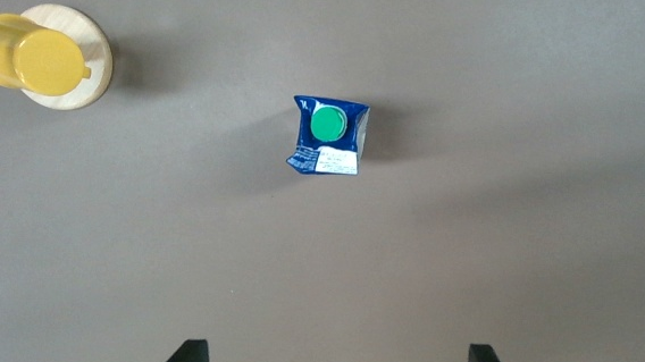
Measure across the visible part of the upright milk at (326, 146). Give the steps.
True span ≈ 6.9 cm
Endpoints: (324, 173), (332, 98)
Apparent span = √((332 - 324)² + (173 - 98)²) = 75 px
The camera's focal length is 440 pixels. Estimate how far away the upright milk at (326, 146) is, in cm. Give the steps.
Distance = focal length × true span / apparent span = 440 × 6.9 / 75 = 40.5 cm
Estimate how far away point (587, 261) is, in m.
0.64
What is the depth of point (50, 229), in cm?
61.7
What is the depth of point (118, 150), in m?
0.60
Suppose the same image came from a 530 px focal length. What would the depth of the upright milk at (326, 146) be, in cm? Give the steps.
Distance = focal length × true span / apparent span = 530 × 6.9 / 75 = 48.8 cm
